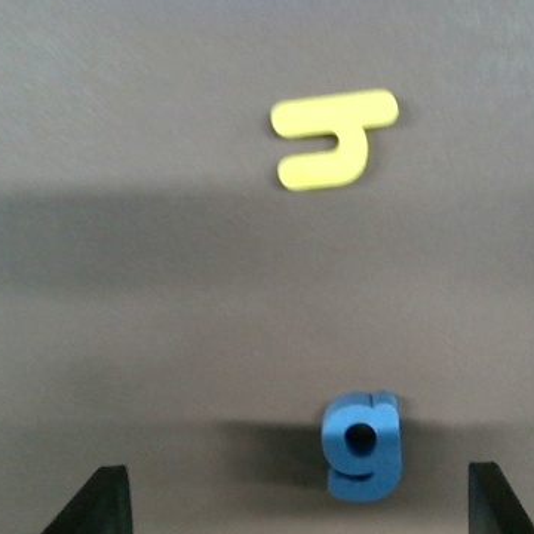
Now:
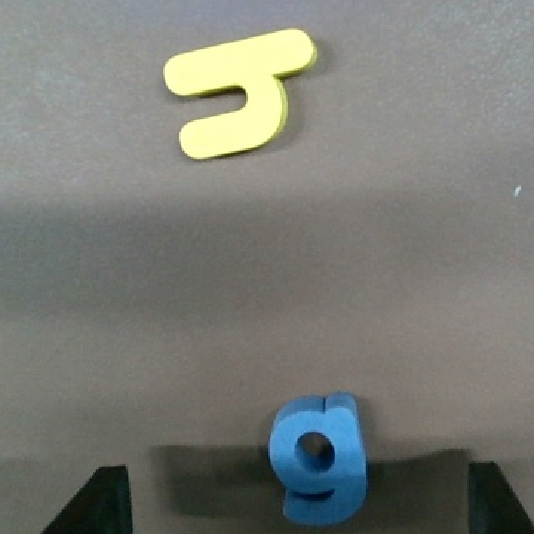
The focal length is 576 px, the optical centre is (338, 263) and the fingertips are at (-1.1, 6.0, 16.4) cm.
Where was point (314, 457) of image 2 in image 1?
[359, 443]
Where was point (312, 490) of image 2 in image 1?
[354, 471]
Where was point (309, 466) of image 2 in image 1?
[354, 451]
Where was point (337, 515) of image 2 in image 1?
[374, 493]
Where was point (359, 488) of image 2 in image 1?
[395, 472]
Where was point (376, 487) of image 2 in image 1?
[408, 468]
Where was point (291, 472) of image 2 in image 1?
[338, 456]
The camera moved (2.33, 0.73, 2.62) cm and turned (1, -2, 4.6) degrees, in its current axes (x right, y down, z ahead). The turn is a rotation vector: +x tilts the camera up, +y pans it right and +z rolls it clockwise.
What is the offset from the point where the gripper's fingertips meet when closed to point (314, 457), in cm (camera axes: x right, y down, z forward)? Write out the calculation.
Match in image 1: (359, 443)
Lens distortion: small
With the camera's turn undone = (359, 443) rotated by (-1, 2, -4.6) degrees = (394, 451)
Parallax in x = 394 - 314 = 80 px
Pixels from centre = 394 - 338 = 56 px
Depth = (focal length * move right - pixels from centre * move ahead) / parallax = (576 * 2.33 - 56 * 2.62) / 80 = (1342.08 - 146.72) / 80 = 1195.36 / 80 = 14.9 cm
Right of the camera = (x - centre x) * depth / focal length = (314 - 338) * 14.9 / 576 = -0.6 cm
Down from the camera = (y - centre y) * depth / focal length = (457 - 263) * 14.9 / 576 = 5.0 cm
From the fingertips = (right, down, depth) - fingertips = (-0.6, 5.0, 14.9) - (-1.1, 6.0, 16.4) = (0.5, -1.0, -1.5) cm
Between the fingers? maybe
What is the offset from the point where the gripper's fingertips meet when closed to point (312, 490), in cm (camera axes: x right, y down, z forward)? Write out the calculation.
Match in image 1: (354, 471)
Lens distortion: small
With the camera's turn undone = (354, 471) rotated by (-1, 2, -4.6) degrees = (391, 480)
Parallax in x = 391 - 312 = 79 px
Pixels from centre = 391 - 338 = 53 px
Depth = (focal length * move right - pixels from centre * move ahead) / parallax = (576 * 2.33 - 53 * 2.62) / 79 = (1342.08 - 138.86) / 79 = 1203.22 / 79 = 15.2 cm
Right of the camera = (x - centre x) * depth / focal length = (312 - 338) * 15.2 / 576 = -0.7 cm
Down from the camera = (y - centre y) * depth / focal length = (490 - 263) * 15.2 / 576 = 6.0 cm
From the fingertips = (right, down, depth) - fingertips = (-0.7, 6.0, 15.2) - (-1.1, 6.0, 16.4) = (0.4, 0.0, -1.2) cm
Between the fingers? yes
